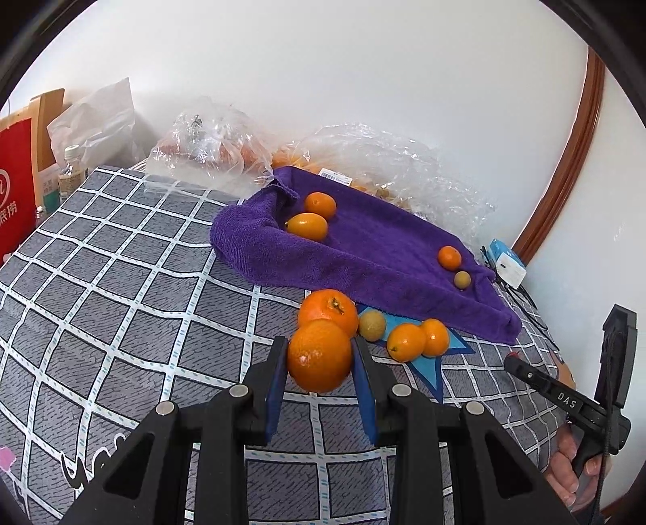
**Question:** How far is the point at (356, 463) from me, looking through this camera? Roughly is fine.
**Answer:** 11 centimetres

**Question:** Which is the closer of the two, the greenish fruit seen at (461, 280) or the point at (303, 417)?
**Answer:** the point at (303, 417)

